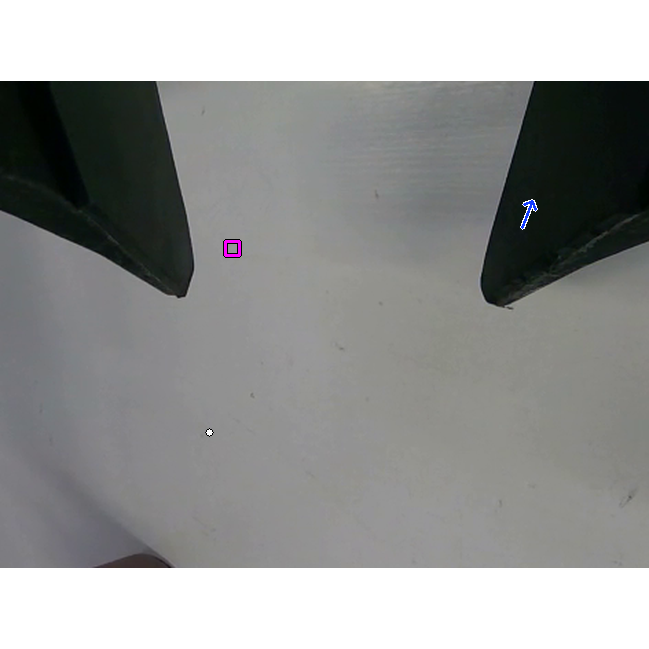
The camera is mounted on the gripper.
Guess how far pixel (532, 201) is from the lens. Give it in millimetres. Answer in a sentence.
The distance between the camera and pixel (532, 201) comes out to 121 mm.
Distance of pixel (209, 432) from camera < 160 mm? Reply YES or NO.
NO
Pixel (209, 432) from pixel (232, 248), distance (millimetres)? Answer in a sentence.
The 3D distance between pixel (209, 432) and pixel (232, 248) comes to 124 mm.
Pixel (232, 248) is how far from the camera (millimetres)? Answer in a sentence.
Seen from the camera, pixel (232, 248) lies at a depth of 330 mm.
